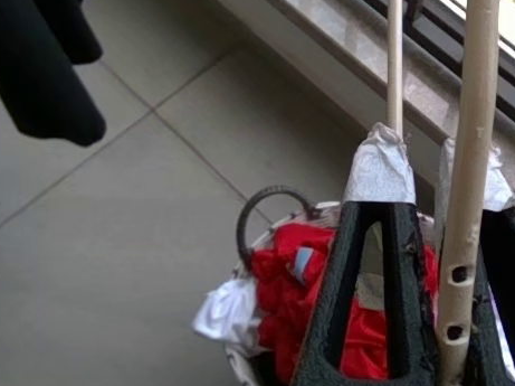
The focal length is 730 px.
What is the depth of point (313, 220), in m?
1.045
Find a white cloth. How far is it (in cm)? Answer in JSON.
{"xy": [227, 318], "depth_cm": 94.5}
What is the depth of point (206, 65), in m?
1.507
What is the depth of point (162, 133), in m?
1.437
